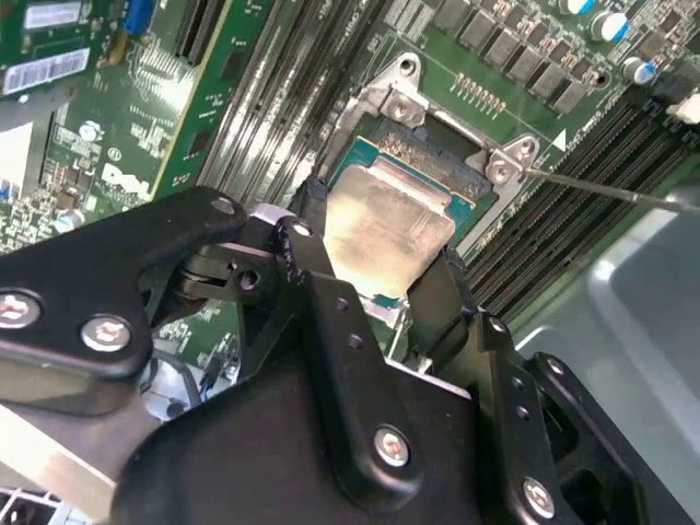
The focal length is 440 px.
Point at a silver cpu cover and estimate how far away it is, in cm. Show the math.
Pixel: (389, 224)
Edge pixels: (328, 202), (432, 259)
Apparent size = sqrt((432 - 328)^2 + (259 - 202)^2) = 119 px
Actual size: about 4.0 cm
Distance from the camera = focal length * actual size / apparent size = 440 * 4.0 / 119 = 14.8 cm
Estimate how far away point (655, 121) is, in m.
0.156
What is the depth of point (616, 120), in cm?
15.6
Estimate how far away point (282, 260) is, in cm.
10.3
